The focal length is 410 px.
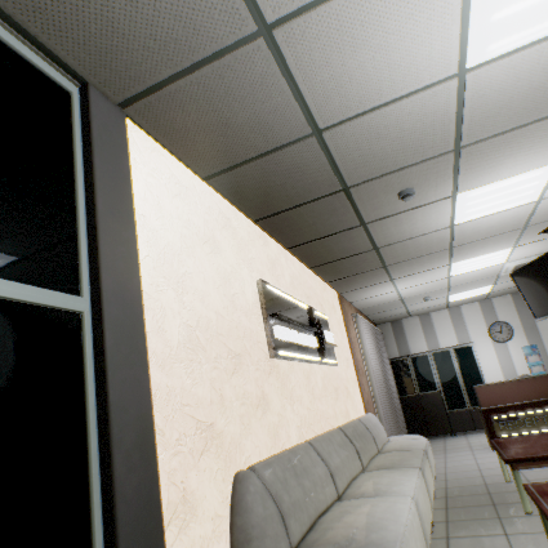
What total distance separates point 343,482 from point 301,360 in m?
1.23

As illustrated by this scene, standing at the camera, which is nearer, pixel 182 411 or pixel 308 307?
pixel 182 411

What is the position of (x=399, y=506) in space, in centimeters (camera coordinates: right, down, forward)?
(90, 168, 296)

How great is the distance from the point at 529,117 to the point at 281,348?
9.30 feet

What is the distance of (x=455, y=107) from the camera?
10.3ft

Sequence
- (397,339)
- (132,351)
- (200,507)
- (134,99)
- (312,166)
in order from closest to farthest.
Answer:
(132,351) → (200,507) → (134,99) → (312,166) → (397,339)

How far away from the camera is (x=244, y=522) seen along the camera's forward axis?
2.27 m

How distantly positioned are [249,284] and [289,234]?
1.22 meters

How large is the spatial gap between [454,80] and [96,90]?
2285 millimetres

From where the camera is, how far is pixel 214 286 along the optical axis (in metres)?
3.08

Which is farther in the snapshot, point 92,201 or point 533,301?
point 533,301

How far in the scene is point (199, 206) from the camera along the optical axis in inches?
127

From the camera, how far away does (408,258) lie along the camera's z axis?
6528 millimetres

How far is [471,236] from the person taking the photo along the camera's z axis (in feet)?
19.9

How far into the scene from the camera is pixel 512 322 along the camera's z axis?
36.6 feet

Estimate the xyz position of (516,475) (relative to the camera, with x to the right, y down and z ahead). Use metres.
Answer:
(2.48, 2.07, 4.26)

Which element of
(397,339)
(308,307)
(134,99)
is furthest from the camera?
(397,339)

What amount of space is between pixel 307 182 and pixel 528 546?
3574mm

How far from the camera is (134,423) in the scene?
185 cm

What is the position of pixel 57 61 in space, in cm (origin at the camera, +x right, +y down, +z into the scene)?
(-112, -110, 213)

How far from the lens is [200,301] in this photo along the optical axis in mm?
2810

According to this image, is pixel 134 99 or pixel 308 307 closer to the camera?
pixel 134 99

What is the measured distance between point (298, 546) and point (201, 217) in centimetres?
233
